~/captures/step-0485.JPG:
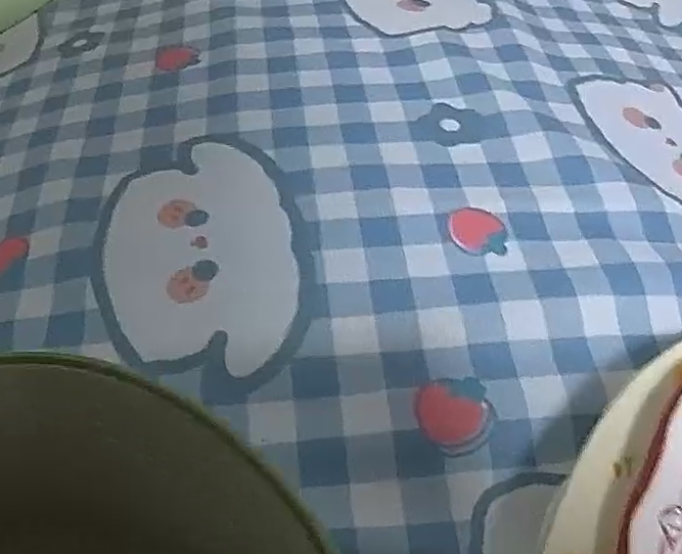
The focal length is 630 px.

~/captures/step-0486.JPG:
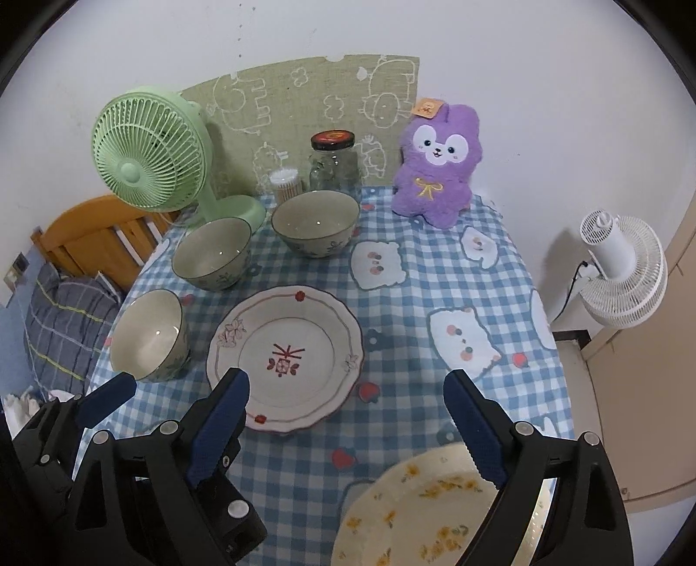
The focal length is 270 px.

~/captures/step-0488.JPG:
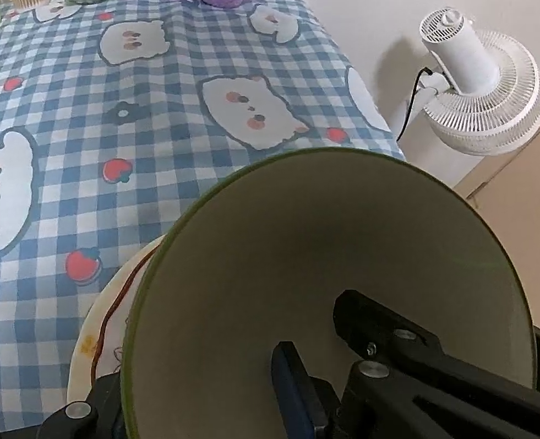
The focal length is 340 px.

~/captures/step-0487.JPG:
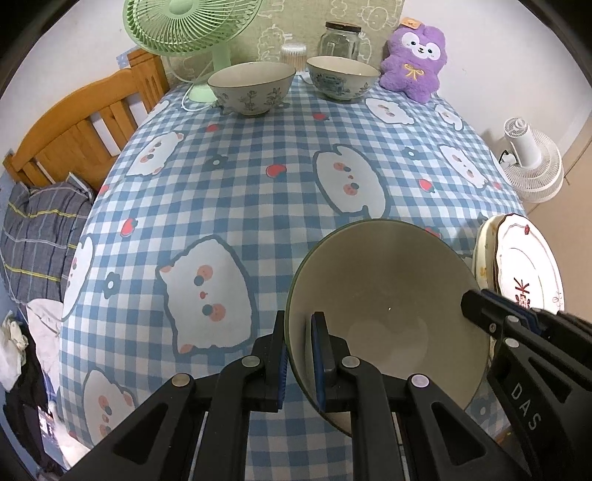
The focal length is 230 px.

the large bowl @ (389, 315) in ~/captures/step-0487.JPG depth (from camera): 15 cm
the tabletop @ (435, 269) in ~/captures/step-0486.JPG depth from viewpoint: 38 cm
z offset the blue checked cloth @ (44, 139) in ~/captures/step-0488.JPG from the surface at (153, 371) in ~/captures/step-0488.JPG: 16 cm
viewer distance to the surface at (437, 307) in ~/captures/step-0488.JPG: 11 cm
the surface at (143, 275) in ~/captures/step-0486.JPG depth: 42 cm
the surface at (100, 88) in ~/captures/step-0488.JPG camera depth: 27 cm
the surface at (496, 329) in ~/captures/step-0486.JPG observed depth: 31 cm
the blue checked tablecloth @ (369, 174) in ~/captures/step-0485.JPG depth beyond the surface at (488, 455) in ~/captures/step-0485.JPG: 7 cm
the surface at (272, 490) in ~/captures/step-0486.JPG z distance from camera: 22 cm
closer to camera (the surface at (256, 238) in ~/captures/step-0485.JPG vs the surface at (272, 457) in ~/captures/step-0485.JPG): the surface at (272, 457) in ~/captures/step-0485.JPG
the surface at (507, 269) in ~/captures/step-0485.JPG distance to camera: 23 cm
